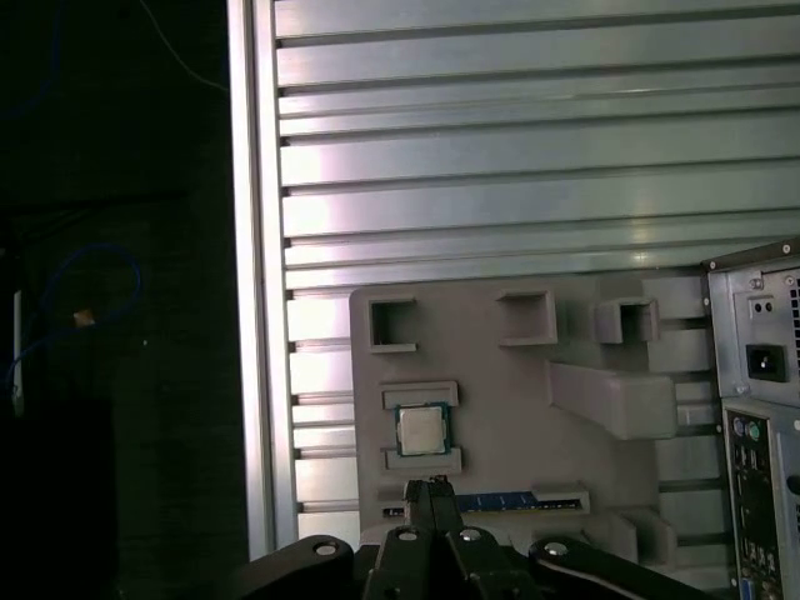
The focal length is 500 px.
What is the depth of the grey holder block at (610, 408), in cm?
24.6
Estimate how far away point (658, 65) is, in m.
0.384
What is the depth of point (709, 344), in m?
0.369
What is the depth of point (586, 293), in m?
0.369
